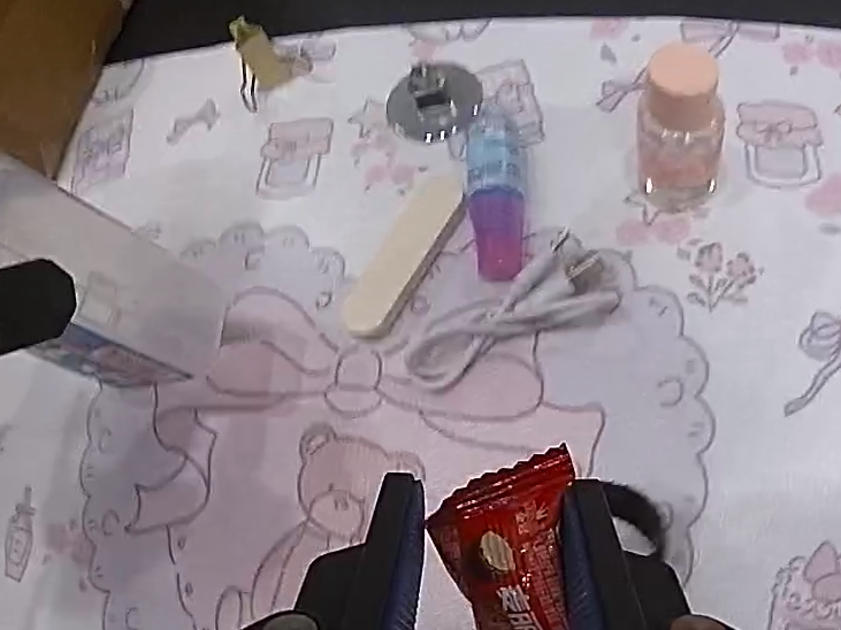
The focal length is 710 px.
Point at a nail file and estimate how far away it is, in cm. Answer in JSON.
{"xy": [433, 209], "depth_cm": 24.3}
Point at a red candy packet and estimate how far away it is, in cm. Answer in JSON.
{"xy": [496, 525], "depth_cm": 11.6}
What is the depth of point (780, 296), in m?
0.215
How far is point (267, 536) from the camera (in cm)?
22.0
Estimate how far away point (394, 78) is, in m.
0.279
